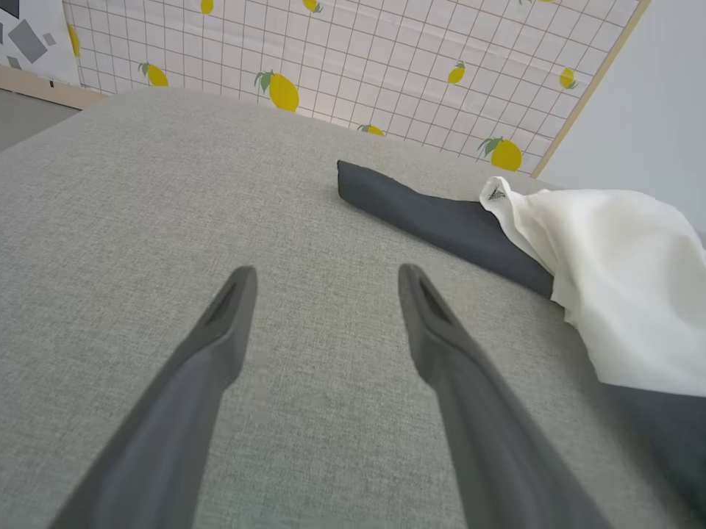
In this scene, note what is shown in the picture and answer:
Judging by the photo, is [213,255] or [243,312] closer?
[243,312]

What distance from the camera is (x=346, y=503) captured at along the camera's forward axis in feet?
0.49

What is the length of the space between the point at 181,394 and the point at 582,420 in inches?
8.50

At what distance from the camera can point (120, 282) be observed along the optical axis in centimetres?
18.5

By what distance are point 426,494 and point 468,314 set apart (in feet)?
0.35

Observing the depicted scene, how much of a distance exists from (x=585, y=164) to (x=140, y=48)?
3.868 ft

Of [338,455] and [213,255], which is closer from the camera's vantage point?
[338,455]

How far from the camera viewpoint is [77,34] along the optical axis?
0.79m

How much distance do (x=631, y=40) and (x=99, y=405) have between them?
1.09m

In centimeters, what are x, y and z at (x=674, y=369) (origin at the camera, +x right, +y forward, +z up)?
(16.3, 19.4, -5.3)

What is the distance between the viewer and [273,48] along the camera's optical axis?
2.633 feet

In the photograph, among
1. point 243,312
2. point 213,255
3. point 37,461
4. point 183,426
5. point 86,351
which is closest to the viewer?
point 183,426

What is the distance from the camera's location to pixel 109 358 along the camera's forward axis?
0.16 m

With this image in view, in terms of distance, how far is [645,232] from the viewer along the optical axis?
24.4cm

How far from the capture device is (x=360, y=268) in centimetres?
23.5

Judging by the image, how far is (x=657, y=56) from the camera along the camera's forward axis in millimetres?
806

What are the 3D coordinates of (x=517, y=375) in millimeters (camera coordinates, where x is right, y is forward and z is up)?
(91, 212, -62)

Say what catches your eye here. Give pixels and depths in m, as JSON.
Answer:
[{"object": "lemon-patterned grid panel", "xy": [359, 58], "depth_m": 0.812}, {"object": "garment", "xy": [638, 280], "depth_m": 0.227}]
